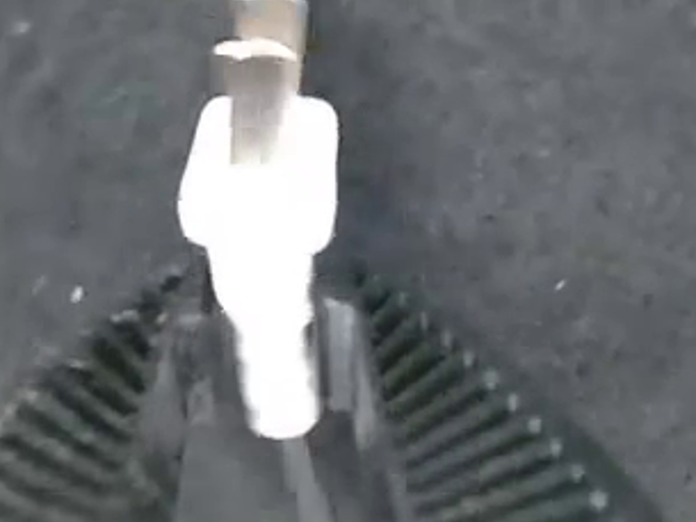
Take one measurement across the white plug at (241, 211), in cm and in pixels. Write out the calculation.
Real span ≈ 1.6 cm
Endpoints: (178, 209), (333, 214)
Span in pixels = √((333 − 178)² + (214 − 209)²) = 155 px
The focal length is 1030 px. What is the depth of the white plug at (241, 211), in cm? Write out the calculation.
Distance from the camera = focal length × real span ÷ span in pixels = 1030 × 1.6 ÷ 155 = 10.6 cm
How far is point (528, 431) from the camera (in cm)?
9.6
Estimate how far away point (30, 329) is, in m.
0.13
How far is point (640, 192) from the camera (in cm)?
11.8
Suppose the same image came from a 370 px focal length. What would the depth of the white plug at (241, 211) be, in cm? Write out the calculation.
Distance from the camera = focal length × real span ÷ span in pixels = 370 × 1.6 ÷ 155 = 3.8 cm
